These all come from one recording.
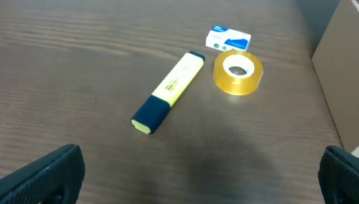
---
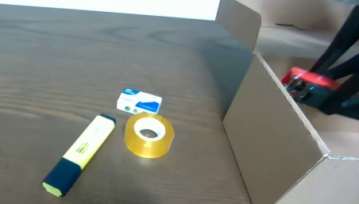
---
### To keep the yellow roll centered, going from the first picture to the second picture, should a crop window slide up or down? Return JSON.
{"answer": "down"}

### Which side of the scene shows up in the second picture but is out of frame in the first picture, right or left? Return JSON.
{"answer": "right"}

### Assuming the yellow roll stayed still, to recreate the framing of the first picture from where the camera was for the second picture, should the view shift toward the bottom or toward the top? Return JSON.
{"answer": "toward the bottom"}

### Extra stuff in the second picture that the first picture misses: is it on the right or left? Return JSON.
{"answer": "right"}

